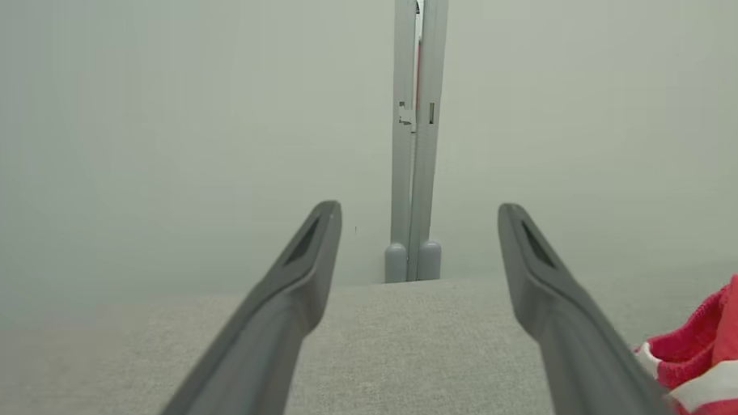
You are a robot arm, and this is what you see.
| the point at (x=241, y=58) depth value | 58.1cm. |
| the point at (x=470, y=192) depth value | 71.6cm. |
| the point at (x=443, y=362) depth value | 30.9cm. |
